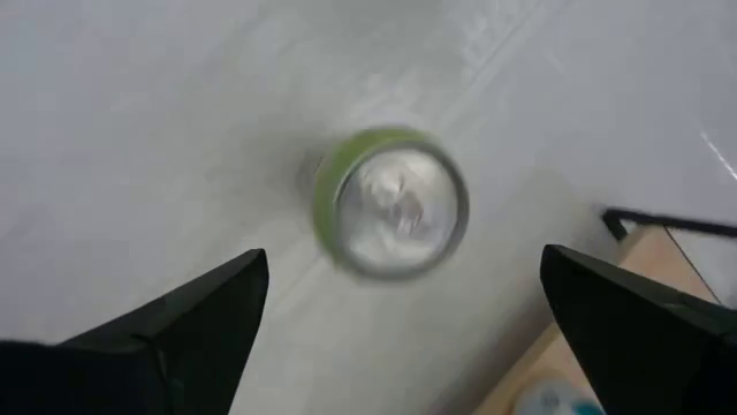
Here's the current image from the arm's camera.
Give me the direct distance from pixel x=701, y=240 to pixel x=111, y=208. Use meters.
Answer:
About 0.489 m.
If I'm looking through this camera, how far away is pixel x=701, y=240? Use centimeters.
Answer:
About 35.1 cm.
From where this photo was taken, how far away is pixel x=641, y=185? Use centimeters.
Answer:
About 32.4 cm.
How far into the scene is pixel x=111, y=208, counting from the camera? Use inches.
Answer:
About 8.8 in.
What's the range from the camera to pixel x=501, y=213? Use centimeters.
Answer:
About 29.2 cm.
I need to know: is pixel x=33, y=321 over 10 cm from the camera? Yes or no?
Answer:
Yes.
